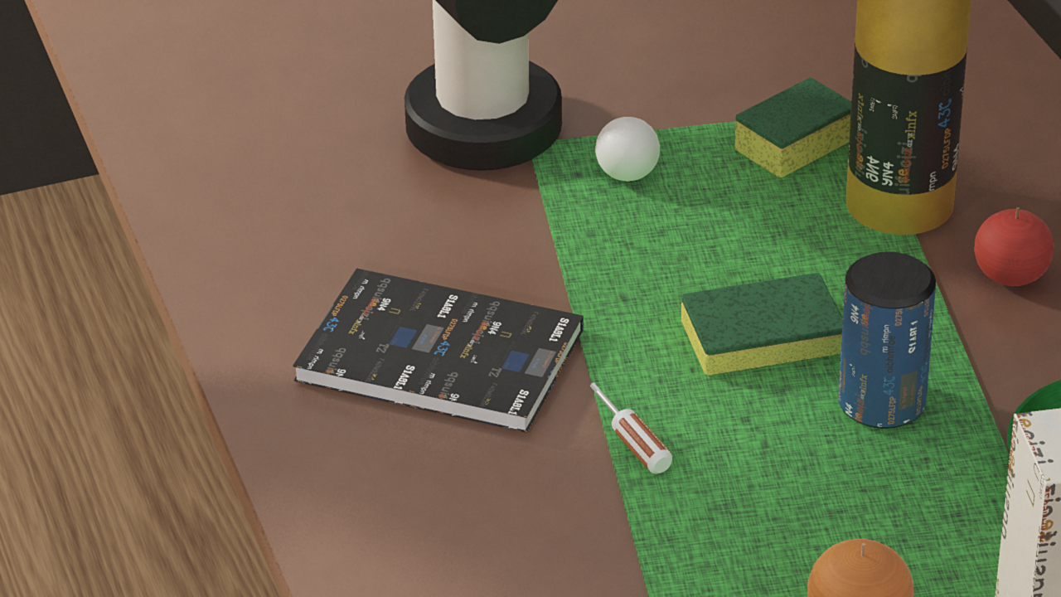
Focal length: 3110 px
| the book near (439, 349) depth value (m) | 2.4 |
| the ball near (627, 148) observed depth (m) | 2.5 |
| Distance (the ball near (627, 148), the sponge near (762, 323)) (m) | 0.2 |
